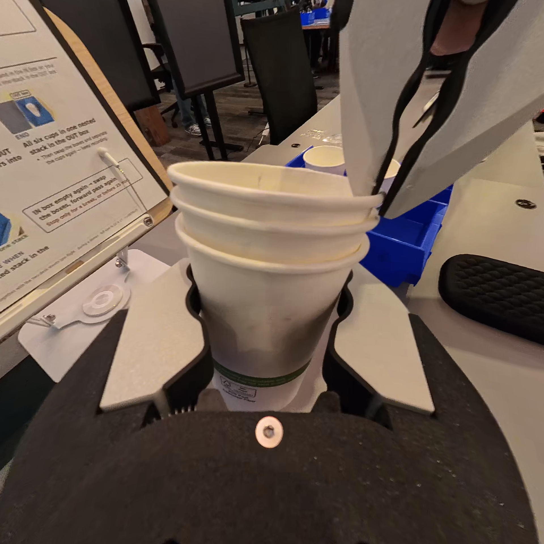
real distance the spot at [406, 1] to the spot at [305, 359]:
13.2 cm.
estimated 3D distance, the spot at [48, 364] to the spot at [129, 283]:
15.6 cm.
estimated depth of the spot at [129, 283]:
41.6 cm.
